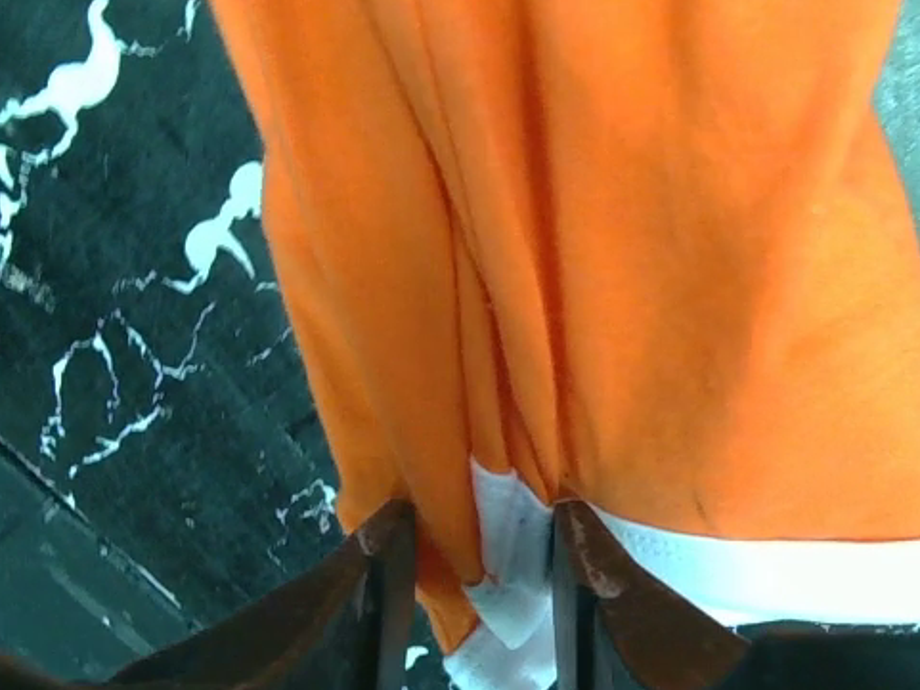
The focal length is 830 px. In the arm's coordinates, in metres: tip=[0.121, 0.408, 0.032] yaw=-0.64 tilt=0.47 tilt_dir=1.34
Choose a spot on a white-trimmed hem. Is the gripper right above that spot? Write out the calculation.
White-trimmed hem: at (515, 593)
Going straight down, the gripper lands at: (480, 517)
Error right in the picture ≈ 0.006 m
Error up in the picture ≈ -0.015 m
Picture right, in the arm's axes = (cos(yaw), sin(yaw)) = (cos(-0.64), sin(-0.64)) = (0.802, -0.597)
Picture up, in the arm's axes = (-sin(yaw), cos(yaw)) = (0.597, 0.802)
Move = error right × picture right + error up × picture up = 0.006 × (0.802, -0.597) + (-0.015) × (0.597, 0.802) = (-0.004, -0.016) m
Goal = tip + move = (0.121, 0.408) + (-0.004, -0.016) = (0.117, 0.392) m
Length of the move = √((-0.004)² + (-0.016)²) = 0.016 m
Lined up (within 0.02 m)? 0.016 < 0.02, so yes
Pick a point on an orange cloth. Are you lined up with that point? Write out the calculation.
Orange cloth: at (632, 239)
Going straight down, the gripper lands at: (480, 517)
Error right in the picture ≈ 0.024 m
Error up in the picture ≈ 0.050 m
Picture right, in the arm's axes = (cos(yaw), sin(yaw)) = (cos(-0.64), sin(-0.64)) = (0.802, -0.597)
Picture up, in the arm's axes = (-sin(yaw), cos(yaw)) = (0.597, 0.802)
Move = error right × picture right + error up × picture up = 0.024 × (0.802, -0.597) + 0.050 × (0.597, 0.802) = (0.049, 0.026) m
Goal = tip + move = (0.121, 0.408) + (0.049, 0.026) = (0.170, 0.434) m
Length of the move = √(0.049² + 0.026²) = 0.055 m
Lined up (within 0.02 m)? 0.055 ≥ 0.02, so no
